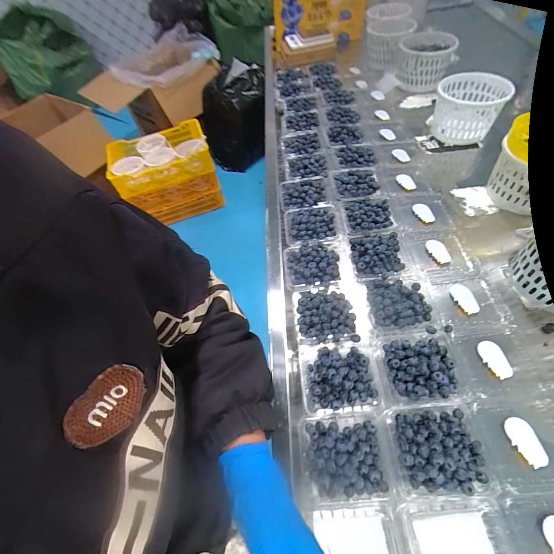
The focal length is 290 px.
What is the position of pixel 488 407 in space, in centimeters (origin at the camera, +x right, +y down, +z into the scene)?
(33.3, 20.5, 45.3)

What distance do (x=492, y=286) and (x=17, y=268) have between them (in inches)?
28.21

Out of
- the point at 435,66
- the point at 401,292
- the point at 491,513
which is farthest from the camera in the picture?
the point at 435,66

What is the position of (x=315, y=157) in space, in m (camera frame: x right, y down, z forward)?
(0.113, -0.351, 0.845)

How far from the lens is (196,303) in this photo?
0.280m

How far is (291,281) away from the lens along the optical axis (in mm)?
606

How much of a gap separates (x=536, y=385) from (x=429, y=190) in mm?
480

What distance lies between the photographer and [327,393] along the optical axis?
0.468m

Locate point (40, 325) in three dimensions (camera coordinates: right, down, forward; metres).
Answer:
(-0.104, 0.021, 0.127)

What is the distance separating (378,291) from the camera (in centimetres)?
54.8

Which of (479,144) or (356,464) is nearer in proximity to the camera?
(356,464)

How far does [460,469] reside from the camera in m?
0.386

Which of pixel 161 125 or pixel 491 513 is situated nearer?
pixel 491 513

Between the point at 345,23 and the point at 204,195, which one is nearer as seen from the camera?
the point at 345,23

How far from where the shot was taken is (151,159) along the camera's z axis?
1968 mm

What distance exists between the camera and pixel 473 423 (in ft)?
1.458

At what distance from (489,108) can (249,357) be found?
985 mm

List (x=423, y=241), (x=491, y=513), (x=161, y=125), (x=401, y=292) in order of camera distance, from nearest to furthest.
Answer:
1. (x=491, y=513)
2. (x=401, y=292)
3. (x=423, y=241)
4. (x=161, y=125)

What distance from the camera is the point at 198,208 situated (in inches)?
86.90

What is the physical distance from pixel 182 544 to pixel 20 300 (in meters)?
0.249

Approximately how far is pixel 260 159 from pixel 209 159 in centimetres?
59.9

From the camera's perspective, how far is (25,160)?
0.477ft

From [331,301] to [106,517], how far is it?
462 millimetres
